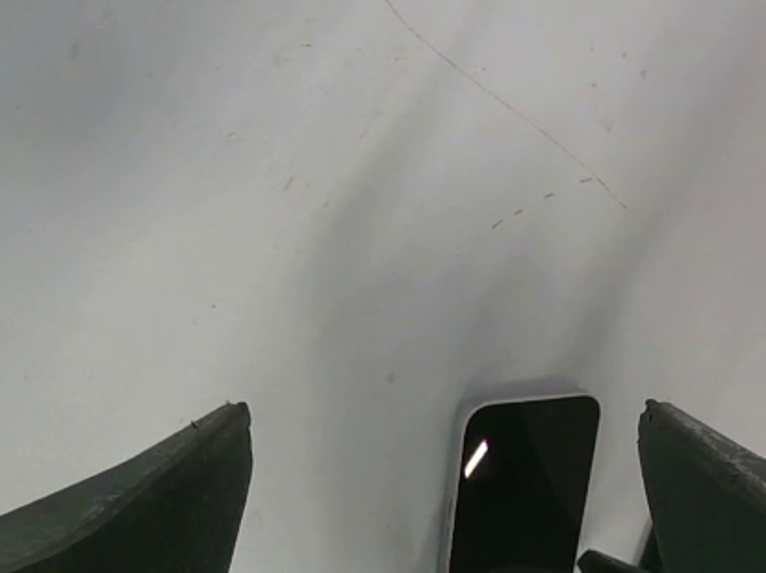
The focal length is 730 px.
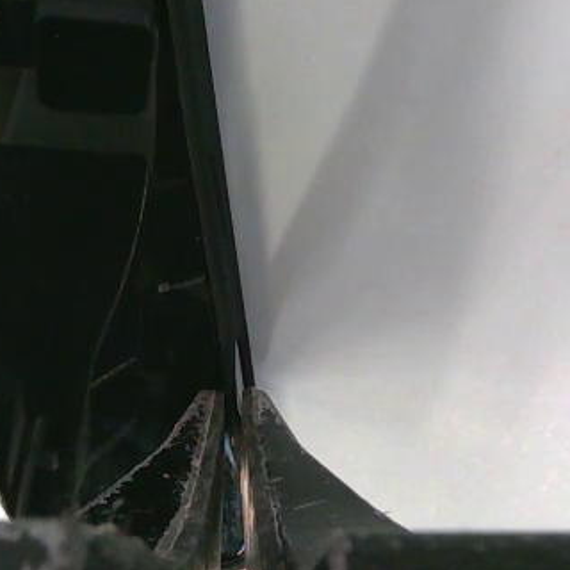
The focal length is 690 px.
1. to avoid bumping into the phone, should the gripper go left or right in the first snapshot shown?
Left
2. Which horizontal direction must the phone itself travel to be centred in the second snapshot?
Right
